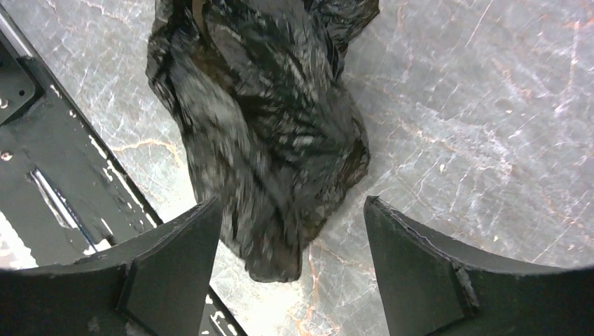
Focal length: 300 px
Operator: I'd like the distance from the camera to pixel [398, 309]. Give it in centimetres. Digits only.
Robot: 10.3
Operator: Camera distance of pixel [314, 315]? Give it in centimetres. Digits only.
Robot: 25.8
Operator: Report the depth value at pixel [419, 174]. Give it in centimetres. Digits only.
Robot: 26.0
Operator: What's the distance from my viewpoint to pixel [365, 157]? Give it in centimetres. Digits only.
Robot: 25.5
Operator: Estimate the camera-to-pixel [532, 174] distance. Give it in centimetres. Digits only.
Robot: 25.0
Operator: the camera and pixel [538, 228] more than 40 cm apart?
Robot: No.
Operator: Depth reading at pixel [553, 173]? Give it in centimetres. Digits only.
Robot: 24.9
